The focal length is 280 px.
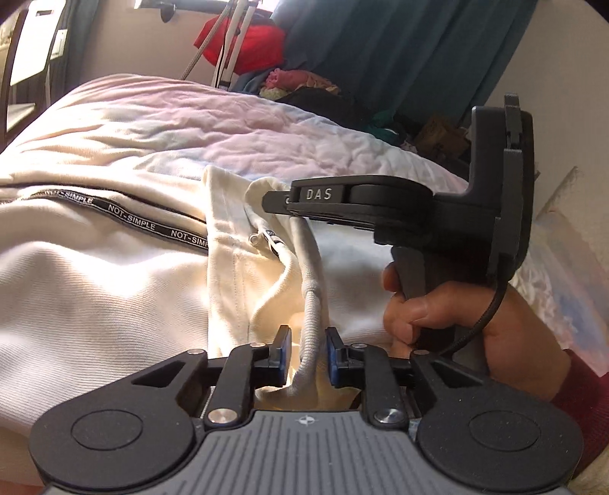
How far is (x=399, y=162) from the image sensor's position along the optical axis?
624 mm

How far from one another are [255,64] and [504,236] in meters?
1.341

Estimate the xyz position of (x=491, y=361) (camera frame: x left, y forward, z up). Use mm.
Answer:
(-97, 122, -51)

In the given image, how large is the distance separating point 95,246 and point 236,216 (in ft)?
0.374

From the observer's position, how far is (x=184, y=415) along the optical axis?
57 millimetres

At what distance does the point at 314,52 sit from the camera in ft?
3.997

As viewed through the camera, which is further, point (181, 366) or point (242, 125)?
point (242, 125)

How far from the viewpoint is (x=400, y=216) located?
0.117 meters

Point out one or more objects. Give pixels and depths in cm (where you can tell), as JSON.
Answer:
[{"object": "black band", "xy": [129, 221]}, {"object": "dark red sleeve", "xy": [582, 392]}, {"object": "bed", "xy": [236, 129], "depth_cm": 43.1}]

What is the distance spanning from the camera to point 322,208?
140mm

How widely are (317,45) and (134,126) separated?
53.36 inches

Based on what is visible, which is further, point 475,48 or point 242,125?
point 475,48

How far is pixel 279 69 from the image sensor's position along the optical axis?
112.9 centimetres

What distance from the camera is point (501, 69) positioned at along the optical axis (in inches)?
53.10

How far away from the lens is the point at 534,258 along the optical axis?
2.315ft

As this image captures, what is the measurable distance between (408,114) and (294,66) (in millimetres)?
847

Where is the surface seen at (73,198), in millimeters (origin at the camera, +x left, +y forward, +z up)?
(163, 143, 46)
